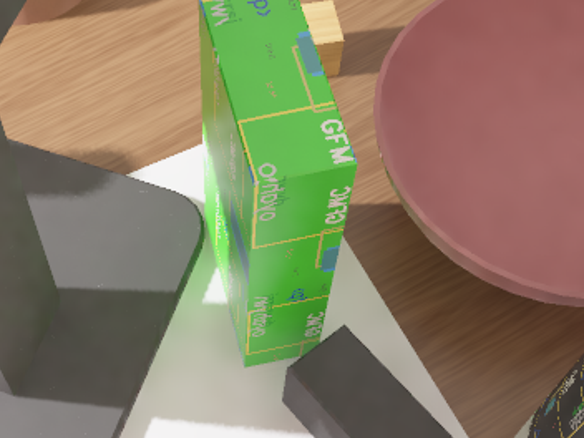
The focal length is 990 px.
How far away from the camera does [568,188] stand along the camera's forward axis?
1.810 feet

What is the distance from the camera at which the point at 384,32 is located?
0.60 meters

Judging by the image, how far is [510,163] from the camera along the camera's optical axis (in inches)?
21.96

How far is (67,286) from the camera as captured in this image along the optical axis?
49.7cm

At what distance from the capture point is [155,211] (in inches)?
20.57

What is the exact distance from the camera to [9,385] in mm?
453

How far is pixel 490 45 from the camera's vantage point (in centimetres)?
56.1

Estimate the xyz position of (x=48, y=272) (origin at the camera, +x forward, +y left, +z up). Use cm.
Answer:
(46.1, 11.5, -2.5)

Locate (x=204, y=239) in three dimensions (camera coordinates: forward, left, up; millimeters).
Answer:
(527, 46, -11)

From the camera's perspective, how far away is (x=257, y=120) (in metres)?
0.36

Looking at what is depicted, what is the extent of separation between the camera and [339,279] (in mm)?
520

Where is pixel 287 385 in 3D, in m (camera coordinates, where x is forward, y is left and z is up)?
(0.460, 0.002, -0.077)
